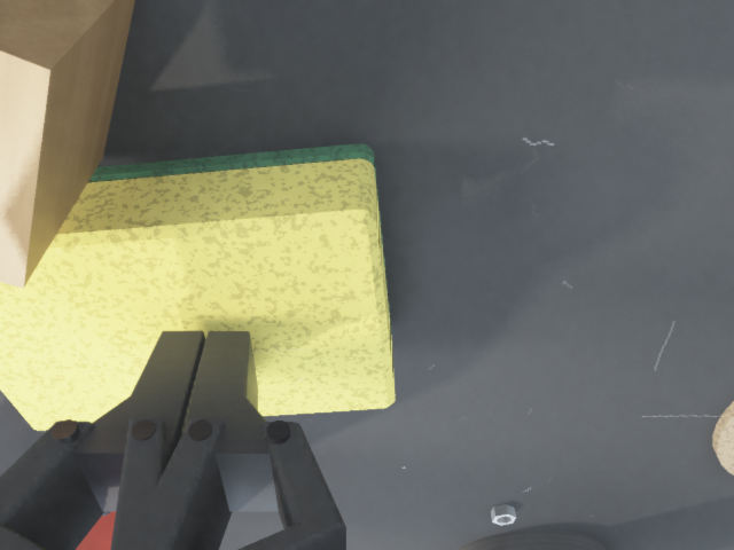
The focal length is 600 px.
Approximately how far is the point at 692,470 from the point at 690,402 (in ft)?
0.170

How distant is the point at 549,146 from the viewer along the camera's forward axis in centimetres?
14.7

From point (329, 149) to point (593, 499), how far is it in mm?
213

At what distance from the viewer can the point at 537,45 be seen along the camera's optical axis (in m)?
0.130

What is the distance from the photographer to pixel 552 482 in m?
0.259

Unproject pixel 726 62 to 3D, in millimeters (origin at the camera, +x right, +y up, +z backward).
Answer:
(80, 48, -133)

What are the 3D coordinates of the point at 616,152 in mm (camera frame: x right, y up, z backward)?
(62, 30, -148)

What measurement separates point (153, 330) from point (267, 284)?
0.034m

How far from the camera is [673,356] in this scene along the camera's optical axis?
0.202 m

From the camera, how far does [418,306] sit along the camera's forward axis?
0.184m

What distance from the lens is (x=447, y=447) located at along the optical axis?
23.9 centimetres

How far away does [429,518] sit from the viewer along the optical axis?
0.280 meters

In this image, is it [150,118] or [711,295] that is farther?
[711,295]

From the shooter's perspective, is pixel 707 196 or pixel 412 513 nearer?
pixel 707 196

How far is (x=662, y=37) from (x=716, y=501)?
9.08 inches

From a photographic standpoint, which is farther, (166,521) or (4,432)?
(4,432)

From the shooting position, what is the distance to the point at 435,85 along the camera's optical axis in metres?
0.136
